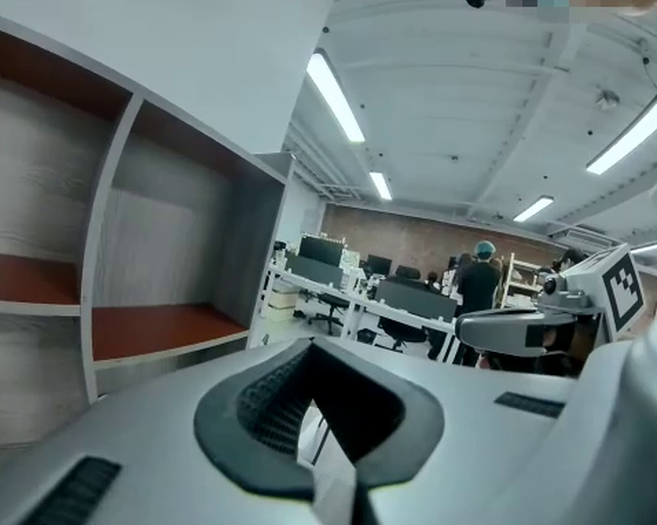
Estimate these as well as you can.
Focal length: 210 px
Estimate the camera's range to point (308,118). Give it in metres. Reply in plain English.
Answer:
In this image, the depth of point (308,118) is roughly 2.437 m.
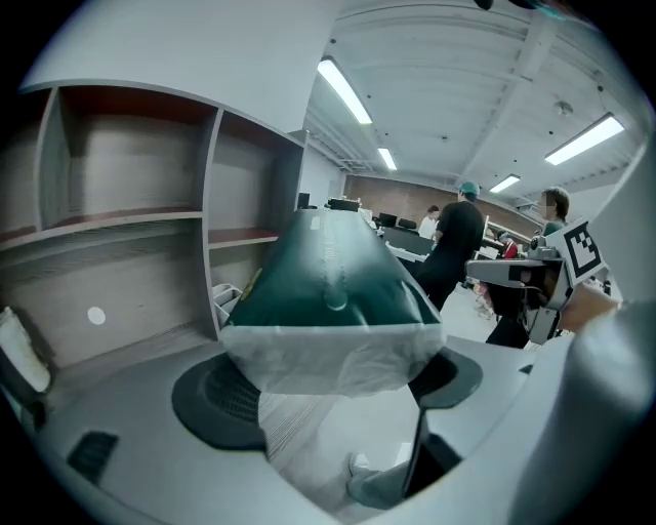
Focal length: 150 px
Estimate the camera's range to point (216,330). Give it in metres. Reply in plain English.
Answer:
In this image, the depth of point (216,330) is roughly 0.336 m.
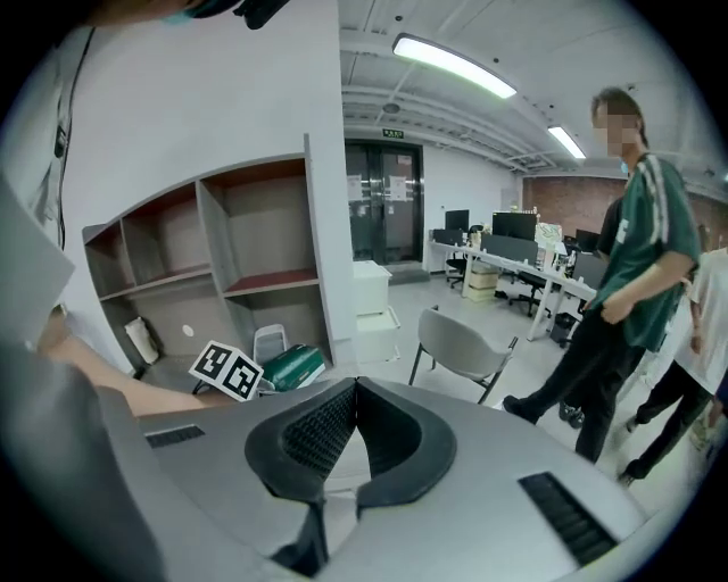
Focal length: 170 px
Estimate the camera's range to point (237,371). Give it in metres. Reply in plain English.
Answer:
In this image, the depth of point (237,371) is roughly 0.210 m.
